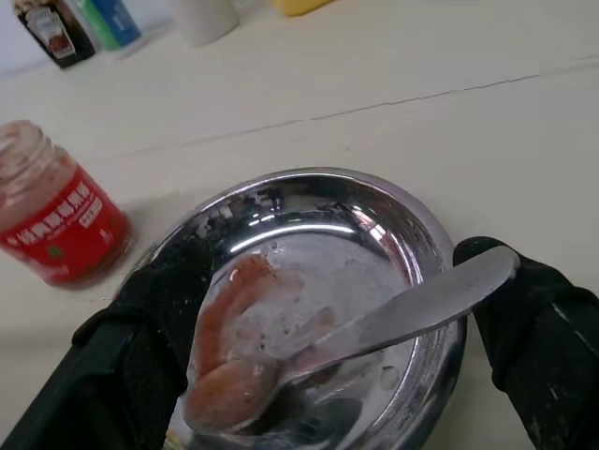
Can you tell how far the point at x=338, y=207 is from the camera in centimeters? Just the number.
17.8
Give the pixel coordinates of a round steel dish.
x=412, y=226
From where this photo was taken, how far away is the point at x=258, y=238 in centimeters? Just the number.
19.3
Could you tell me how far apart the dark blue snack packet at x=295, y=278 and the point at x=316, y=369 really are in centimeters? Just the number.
No dark blue snack packet in view
